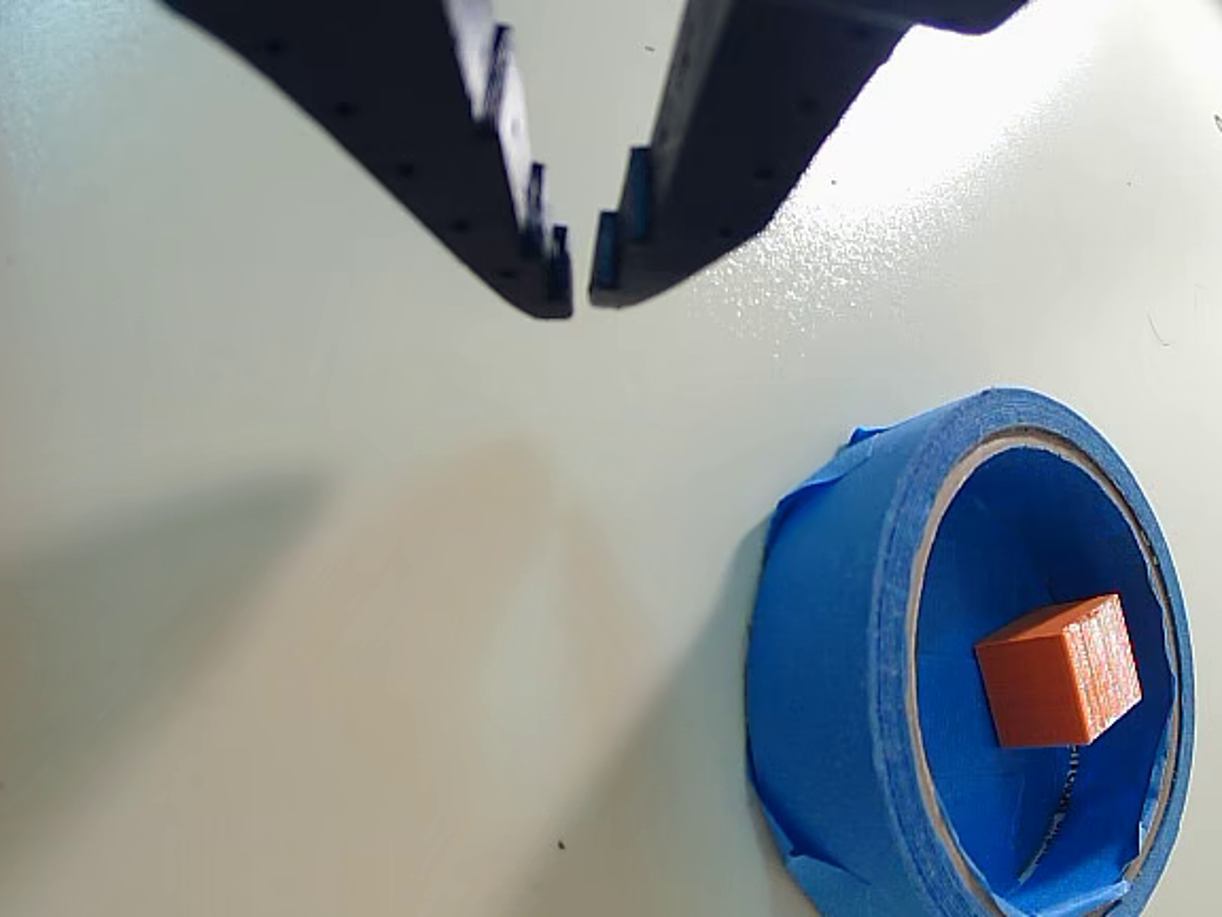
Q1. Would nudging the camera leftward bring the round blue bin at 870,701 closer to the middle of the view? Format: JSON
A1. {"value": "no"}

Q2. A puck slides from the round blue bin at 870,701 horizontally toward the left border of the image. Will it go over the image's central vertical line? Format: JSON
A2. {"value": "yes"}

